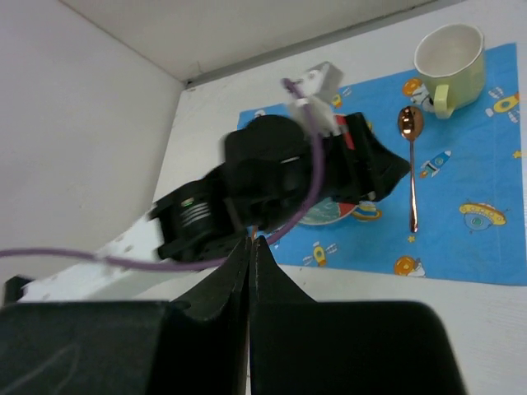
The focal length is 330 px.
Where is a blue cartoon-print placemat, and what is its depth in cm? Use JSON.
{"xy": [469, 239], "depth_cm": 44.5}
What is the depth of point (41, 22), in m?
0.74
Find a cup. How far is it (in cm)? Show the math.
Location: (449, 58)
Endpoints: (439, 28), (471, 102)
Apparent span = √((471 - 439)² + (102 - 28)²) = 81 px
True span ≈ 11.8 cm
Distance = focal length · true span / apparent span = 330 · 11.8 / 81 = 48.1 cm
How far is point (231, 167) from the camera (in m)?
0.25
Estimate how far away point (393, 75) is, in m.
0.59
